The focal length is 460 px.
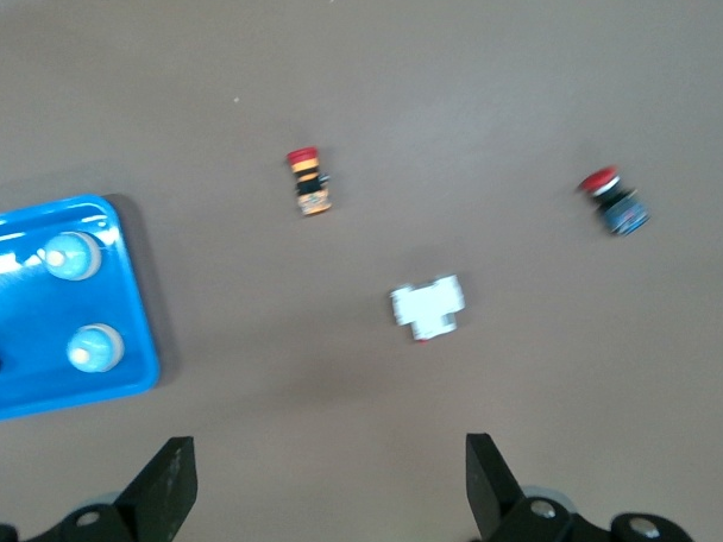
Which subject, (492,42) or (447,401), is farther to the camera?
(447,401)

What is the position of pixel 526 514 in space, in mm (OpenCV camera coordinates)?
(37, 55, 103)

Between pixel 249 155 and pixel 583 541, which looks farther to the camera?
pixel 249 155

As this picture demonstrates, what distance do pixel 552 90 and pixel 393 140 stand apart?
0.197 meters

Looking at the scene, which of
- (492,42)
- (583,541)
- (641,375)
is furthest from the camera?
(641,375)

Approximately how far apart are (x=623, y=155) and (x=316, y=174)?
14.56 inches

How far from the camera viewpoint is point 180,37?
56.2cm

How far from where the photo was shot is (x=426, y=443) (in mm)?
617

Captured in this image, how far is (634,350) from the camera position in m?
0.583

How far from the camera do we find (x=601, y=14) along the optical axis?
532 mm

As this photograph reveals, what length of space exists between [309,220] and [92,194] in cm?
26.9

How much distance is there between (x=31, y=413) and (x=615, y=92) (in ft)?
2.809

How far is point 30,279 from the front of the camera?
0.614 metres

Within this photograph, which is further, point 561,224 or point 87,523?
point 561,224

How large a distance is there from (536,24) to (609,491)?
605mm

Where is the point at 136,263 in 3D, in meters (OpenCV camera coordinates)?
(-0.298, -0.010, 0.605)

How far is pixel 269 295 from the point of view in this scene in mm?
601

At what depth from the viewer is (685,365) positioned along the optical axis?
0.582 meters

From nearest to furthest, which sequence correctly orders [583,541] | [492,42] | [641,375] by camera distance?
1. [583,541]
2. [492,42]
3. [641,375]

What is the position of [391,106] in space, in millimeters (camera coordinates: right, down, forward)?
(37, -200, 559)

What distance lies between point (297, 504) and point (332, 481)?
61 mm

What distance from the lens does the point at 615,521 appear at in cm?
9.9

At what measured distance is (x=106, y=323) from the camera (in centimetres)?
61.6
